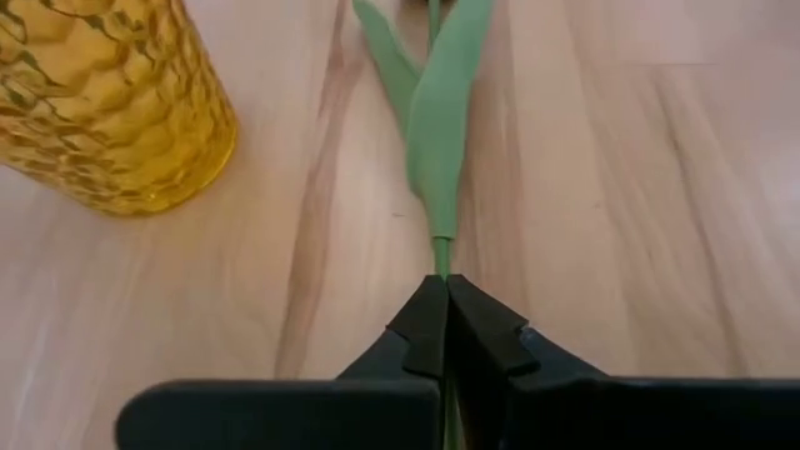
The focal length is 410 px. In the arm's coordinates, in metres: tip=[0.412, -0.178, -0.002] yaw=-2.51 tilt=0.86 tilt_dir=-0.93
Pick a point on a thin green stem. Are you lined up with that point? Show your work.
Thin green stem: pixel (440, 255)
Spot straight below the gripper: (440, 300)
Offset right in the image: about 0.000 m
Offset up in the image: about 0.012 m
Image right, in the arm's axes = (cos(yaw), sin(yaw)) = (cos(-2.51), sin(-2.51)) = (-0.807, -0.590)
Image up, in the arm's axes = (-sin(yaw), cos(yaw)) = (0.590, -0.807)
Move = offset right * image right + offset up * image up = 0.000 * (-0.807, -0.590) + 0.012 * (0.590, -0.807) = (0.007, -0.010) m
Target = tip + move = (0.412, -0.178) + (0.007, -0.010) = (0.419, -0.188) m
Length of the move = sqrt(0.007^2 + (-0.010)^2) = 0.012 m
Lined up (within 0.02 m)? 0.012 < 0.02, so yes
